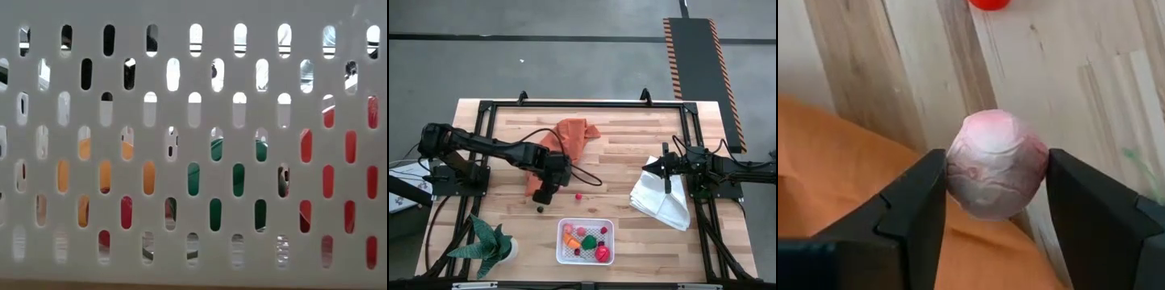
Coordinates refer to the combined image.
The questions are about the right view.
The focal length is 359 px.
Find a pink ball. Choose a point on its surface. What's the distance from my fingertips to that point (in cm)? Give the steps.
Where the fingertips would meet: pixel (1003, 168), depth ≈ 11.0 cm
Pink ball: pixel (995, 163), depth ≈ 9.7 cm
Ahead = object depth - fingertip depth = 9.7 - 11.0 = -1.3 cm
Right of the fingertips ≈ -0.3 cm
Down from the fingertips ≈ -0.3 cm
Total distance = √(ahead² + right² + down²) = √((-1.3)² + (-0.3)² + (-0.3)²) = 1.4 cm
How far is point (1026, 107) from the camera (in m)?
0.201
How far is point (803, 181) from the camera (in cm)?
18.6
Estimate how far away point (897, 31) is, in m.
0.199
